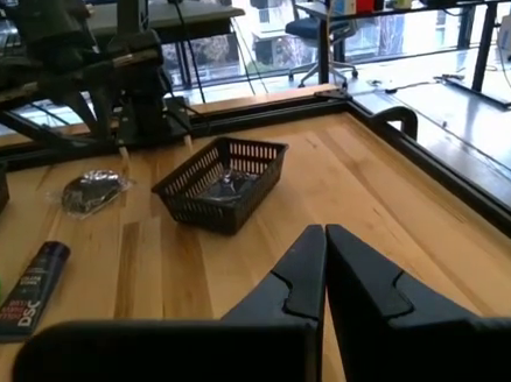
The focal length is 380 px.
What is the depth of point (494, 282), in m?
0.35
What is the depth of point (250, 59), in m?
3.55
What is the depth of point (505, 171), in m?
2.06
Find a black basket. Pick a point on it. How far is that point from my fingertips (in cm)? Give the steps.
Where the fingertips would meet: at (330, 237), depth ≈ 10.9 cm
Black basket: at (253, 156), depth ≈ 53.6 cm
Ahead = object depth - fingertip depth = 53.6 - 10.9 = 42.7 cm
Right of the fingertips ≈ -6.7 cm
Down from the fingertips ≈ -4.1 cm
Straight-line distance = sqrt(ahead^2 + right^2 + down^2) = sqrt(42.7^2 + (-6.7)^2 + (-4.1)^2) = 43.4 cm
